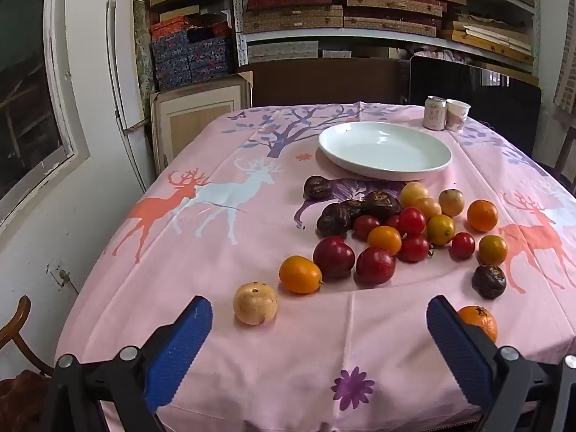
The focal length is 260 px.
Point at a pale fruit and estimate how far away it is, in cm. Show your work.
Location: (255, 301)
Edges: (233, 306), (277, 300)
Apparent size = sqrt((277 - 233)^2 + (306 - 300)^2) = 44 px
True size ≈ 3.8 cm
Depth = focal length * true size / apparent size = 260 * 3.8 / 44 = 22.5 cm
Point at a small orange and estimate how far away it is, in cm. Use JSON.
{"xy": [481, 215], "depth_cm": 29.5}
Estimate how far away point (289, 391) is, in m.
0.165
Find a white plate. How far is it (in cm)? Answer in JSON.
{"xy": [375, 150], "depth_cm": 50.3}
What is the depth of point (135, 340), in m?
0.185
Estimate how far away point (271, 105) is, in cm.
131.9
